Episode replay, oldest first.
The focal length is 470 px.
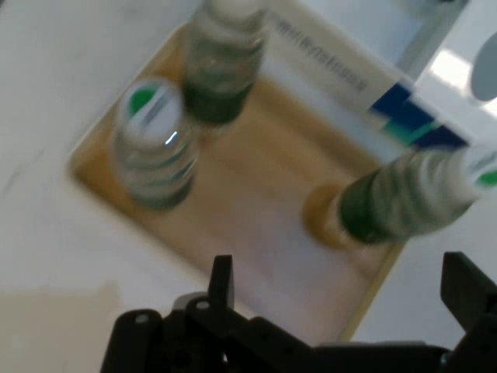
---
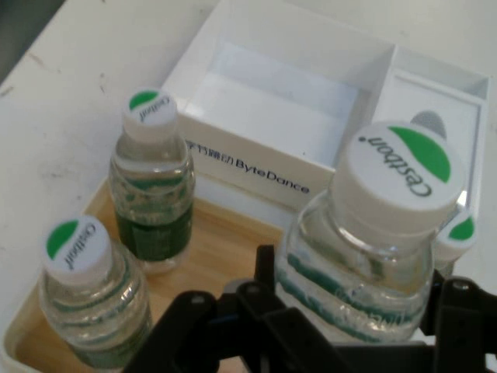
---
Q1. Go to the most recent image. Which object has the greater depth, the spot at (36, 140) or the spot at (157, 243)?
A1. the spot at (36, 140)

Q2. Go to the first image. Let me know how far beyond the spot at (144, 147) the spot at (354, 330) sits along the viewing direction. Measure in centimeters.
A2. Depth difference is 15.5 cm.

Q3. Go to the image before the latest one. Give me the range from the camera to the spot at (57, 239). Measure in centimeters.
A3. Close to 40.0 cm.

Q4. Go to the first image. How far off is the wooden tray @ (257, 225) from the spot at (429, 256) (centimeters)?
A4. That's roughly 16.8 cm.

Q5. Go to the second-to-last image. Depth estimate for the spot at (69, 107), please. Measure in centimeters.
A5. Its depth is about 42.9 cm.

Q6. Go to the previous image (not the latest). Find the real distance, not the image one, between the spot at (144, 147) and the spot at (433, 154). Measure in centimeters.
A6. That's roughly 18.3 cm.

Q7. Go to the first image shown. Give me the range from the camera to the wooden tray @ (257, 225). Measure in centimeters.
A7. Maybe 43.0 cm.

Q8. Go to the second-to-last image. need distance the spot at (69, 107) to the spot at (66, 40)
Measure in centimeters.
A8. Close to 6.7 cm.

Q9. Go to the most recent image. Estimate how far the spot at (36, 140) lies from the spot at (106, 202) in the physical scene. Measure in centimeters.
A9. roughly 10.2 cm

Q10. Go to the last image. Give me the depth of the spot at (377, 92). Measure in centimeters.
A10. 49.1 cm, roughly.

